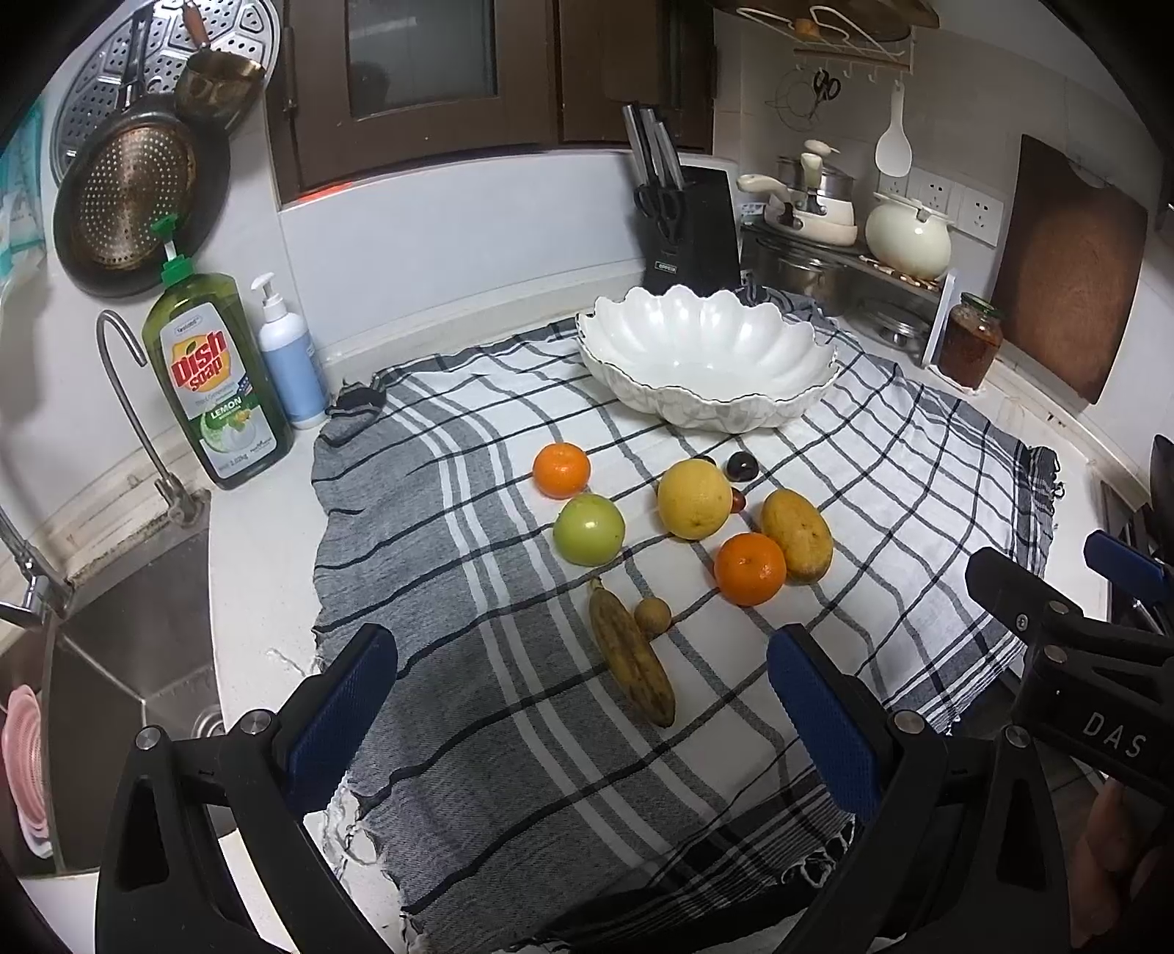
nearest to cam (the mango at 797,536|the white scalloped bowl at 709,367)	The mango.
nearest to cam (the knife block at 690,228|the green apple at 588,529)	The green apple.
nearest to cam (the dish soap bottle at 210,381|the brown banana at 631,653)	The brown banana.
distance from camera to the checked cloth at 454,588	29.8cm.
